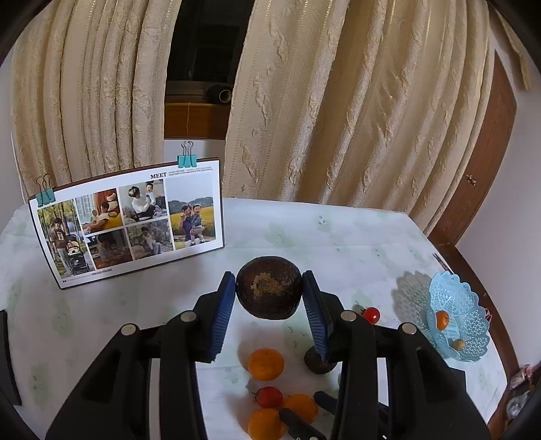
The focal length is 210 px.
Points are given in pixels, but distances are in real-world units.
The distance of the point at 185,367 from the point at 246,325 is about 20.6 cm.
The point at 246,325 has a depth from the camera of 24.0 cm.
The camera depth at the point at 262,385 is 18.0 cm.
The point at 366,61 is at a depth of 37.8 cm.
Comparing how far the point at 129,82 and the point at 211,354 are from the camera, the nearer is the point at 211,354.
The camera depth at the point at 354,97 is 45.4 cm.
